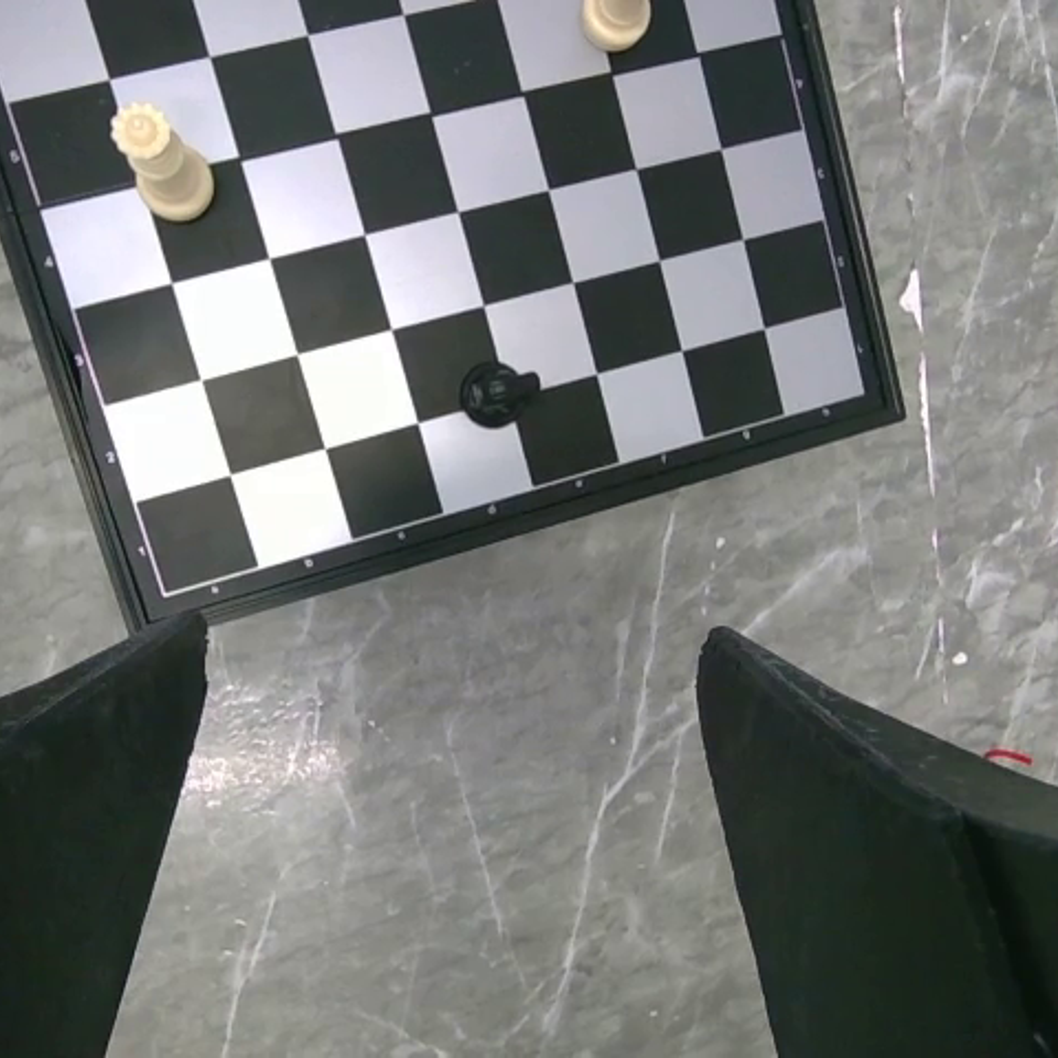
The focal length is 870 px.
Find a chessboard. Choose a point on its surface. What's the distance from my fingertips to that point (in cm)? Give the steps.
Where the fingertips would meet: pixel (449, 637), depth ~ 14.9 cm
Chessboard: pixel (459, 188), depth ~ 31.8 cm
Forward = object depth - fingertip depth = 31.8 - 14.9 = 16.9 cm
Right of the fingertips ~ -0.3 cm
Down from the fingertips ~ -14.6 cm
Distance = sqrt(forward**2 + right**2 + down**2) = sqrt(16.9**2 + (-0.3)**2 + (-14.6)**2) = 22.3 cm
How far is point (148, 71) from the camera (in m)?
0.299
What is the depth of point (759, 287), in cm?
33.8
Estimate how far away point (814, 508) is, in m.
0.371
